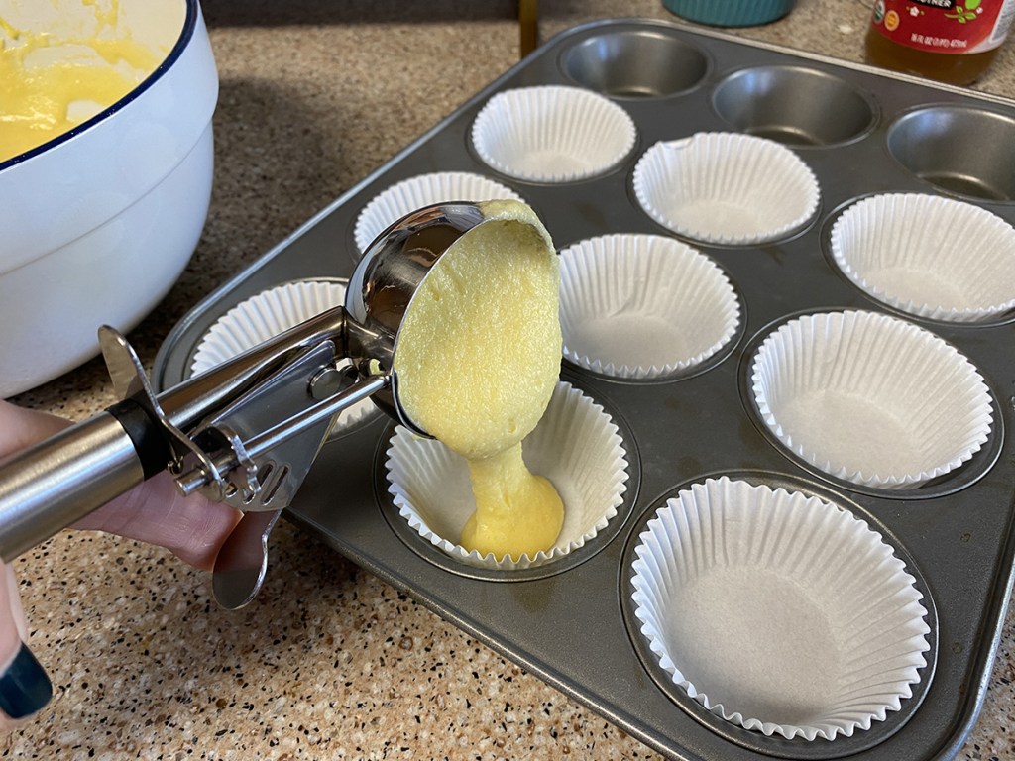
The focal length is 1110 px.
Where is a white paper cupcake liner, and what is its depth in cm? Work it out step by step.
Pixel: (777, 608)
Edges: (641, 534), (914, 684)
Size in pixels = sqrt((914 - 641)^2 + (684 - 534)^2) = 311 px
Physical size ≈ 6.8 cm
Depth = focal length * physical size / size in pixels = 1110 * 6.8 / 311 = 24.3 cm
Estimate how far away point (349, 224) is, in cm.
31.2
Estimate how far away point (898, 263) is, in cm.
33.3
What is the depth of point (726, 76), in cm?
37.2
